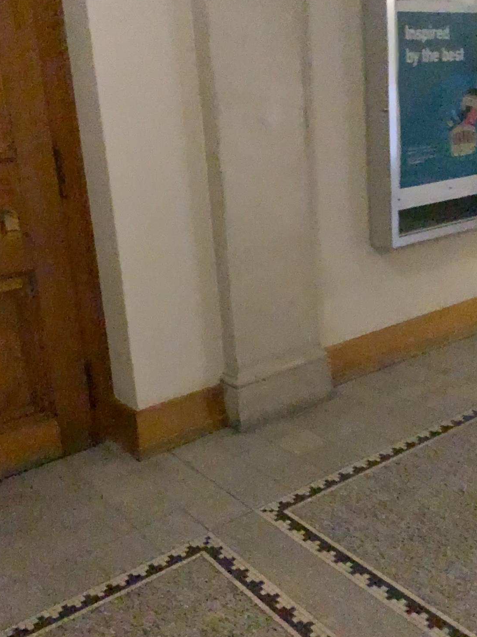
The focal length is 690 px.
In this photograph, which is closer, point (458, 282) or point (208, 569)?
point (208, 569)

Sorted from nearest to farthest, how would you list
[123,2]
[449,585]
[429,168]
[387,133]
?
1. [449,585]
2. [123,2]
3. [387,133]
4. [429,168]

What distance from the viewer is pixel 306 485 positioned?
2874 millimetres

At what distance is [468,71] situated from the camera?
398 centimetres

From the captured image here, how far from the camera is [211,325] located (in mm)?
3358

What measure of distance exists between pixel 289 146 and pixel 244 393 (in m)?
1.22

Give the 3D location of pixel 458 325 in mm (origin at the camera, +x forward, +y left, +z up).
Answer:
(4426, -1414, -42)

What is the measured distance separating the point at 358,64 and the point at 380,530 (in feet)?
7.70

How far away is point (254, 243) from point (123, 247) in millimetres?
630

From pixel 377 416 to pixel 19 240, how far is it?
1.89 m

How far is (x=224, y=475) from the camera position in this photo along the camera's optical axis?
9.88ft

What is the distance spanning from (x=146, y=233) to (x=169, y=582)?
1.44 m

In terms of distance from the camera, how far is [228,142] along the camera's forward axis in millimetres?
3079

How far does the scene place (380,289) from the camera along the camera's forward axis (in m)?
4.00

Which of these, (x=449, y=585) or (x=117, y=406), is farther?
(x=117, y=406)

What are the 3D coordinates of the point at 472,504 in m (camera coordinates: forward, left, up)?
(2.65, -0.88, -0.70)

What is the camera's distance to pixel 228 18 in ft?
9.68

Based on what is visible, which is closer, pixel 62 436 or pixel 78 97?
pixel 78 97

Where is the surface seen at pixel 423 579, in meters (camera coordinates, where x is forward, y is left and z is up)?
(2.27, -0.59, -0.84)

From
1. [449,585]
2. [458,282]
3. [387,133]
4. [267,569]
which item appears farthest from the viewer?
[458,282]

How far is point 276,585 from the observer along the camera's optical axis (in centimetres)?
230

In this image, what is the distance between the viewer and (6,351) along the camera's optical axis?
3.04m

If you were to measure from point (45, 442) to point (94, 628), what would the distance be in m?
1.21
